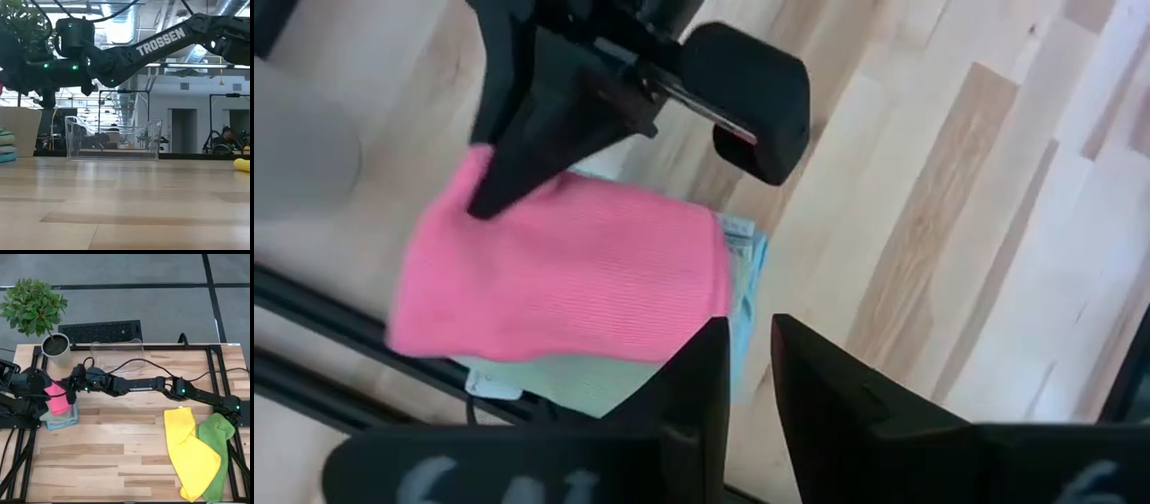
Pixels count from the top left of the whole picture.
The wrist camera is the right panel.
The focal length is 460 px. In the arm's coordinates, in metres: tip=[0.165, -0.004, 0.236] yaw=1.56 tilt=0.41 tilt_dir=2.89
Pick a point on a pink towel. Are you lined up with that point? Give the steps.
Pink towel: pixel (562, 274)
Where the gripper would land: (688, 296)
Error right in the picture ≈ -0.062 m
Error up in the picture ≈ 0.016 m
Picture right, in the arm's axes = (cos(yaw), sin(yaw)) = (cos(1.56), sin(1.56)) = (0.011, 1.000)
Picture up, in the arm's axes = (-sin(yaw), cos(yaw)) = (-1.000, 0.011)
Move = error right * picture right + error up * picture up = -0.062 * (0.011, 1.000) + 0.016 * (-1.000, 0.011) = (-0.017, -0.062) m
New position = tip + move = (0.165, -0.004) + (-0.017, -0.062) = (0.148, -0.066) m
Distance to move = sqrt((-0.017)^2 + (-0.062)^2) = 0.064 m
Lined up (within 0.02 m)? 0.064 >= 0.02, so no
